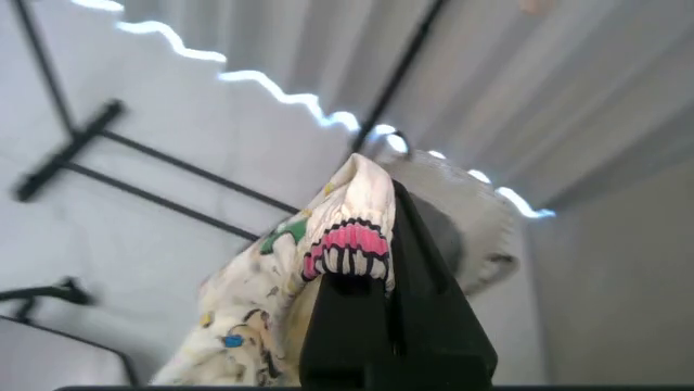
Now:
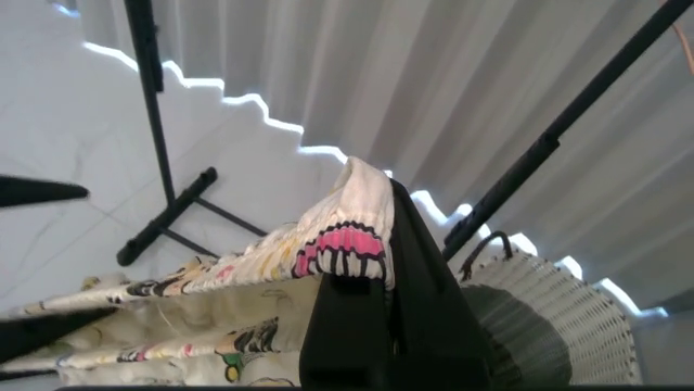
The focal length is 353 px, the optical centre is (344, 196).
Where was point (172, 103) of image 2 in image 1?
[61, 29]
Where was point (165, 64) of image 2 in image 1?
out of view
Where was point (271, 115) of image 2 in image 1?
[185, 45]
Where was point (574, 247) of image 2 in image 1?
[477, 161]
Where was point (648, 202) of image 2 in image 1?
[533, 113]
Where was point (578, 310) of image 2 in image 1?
[469, 201]
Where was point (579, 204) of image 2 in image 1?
[480, 120]
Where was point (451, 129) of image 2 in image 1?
[363, 51]
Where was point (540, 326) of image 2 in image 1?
[441, 221]
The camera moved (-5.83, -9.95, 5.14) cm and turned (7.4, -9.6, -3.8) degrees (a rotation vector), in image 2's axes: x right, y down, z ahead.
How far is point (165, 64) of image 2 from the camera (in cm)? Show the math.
Match in image 1: out of view, so can't triangulate
Depth by eye: about 141.8 cm
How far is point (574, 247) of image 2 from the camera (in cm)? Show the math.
Match in image 1: (477, 161)
Lens distortion: small
Corrected for the turn = (477, 161) rotated by (-7.4, 9.6, 3.8) degrees = (550, 217)
Parallax in y = 217 - 247 = -30 px
Pixels from centre = 217 - 196 = 21 px
Depth = (focal length * move down - pixels from centre * move ahead) / parallax = (353 * (-9.95) - 21 * 5.14) / (-30) = (-3512.35 - 107.94) / (-30) = -3620.29 / (-30) = 120.7 cm
